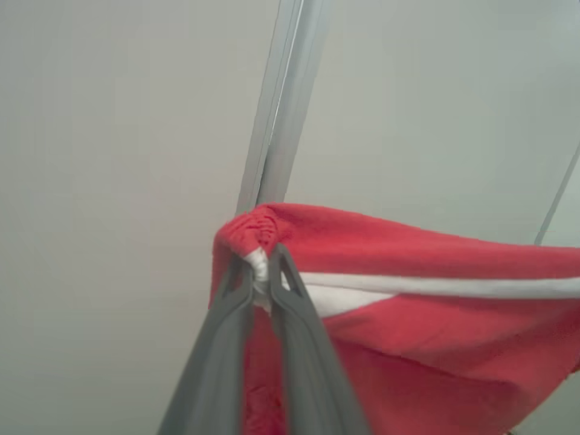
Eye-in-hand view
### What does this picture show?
A gripper is holding a piece of red fabric with a white stripe in front of a plain pale grey surface.

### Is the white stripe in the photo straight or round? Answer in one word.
Straight

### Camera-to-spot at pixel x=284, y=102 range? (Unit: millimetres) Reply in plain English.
About 395 mm from the camera.

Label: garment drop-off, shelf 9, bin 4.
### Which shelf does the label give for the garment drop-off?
The label gives shelf 9.

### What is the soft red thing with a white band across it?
A piece of cloth

